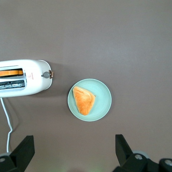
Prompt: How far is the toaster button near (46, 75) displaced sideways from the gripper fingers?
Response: Something like 5.2 in to the left.

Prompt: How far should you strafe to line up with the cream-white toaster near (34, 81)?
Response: Best guess: 6.6 in to the left.

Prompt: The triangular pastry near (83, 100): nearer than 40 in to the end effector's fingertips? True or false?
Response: true

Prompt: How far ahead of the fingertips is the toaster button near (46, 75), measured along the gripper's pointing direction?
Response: It's 13.9 in.

